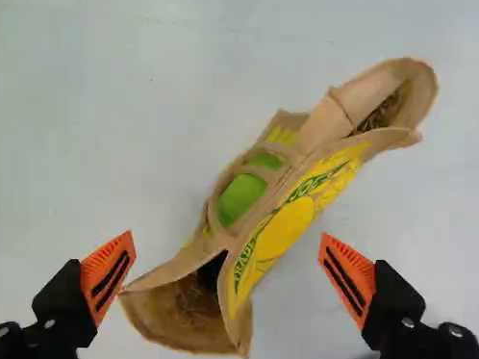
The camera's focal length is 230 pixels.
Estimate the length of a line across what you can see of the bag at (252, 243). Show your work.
Physical span ≈ 44.9 cm
Edge pixels: (165, 345), (411, 59)
Apparent span = √((411 - 165)² + (345 - 59)²) = 377 px
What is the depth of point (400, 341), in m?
0.097
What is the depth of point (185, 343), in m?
0.300
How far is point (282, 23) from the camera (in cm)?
52.9
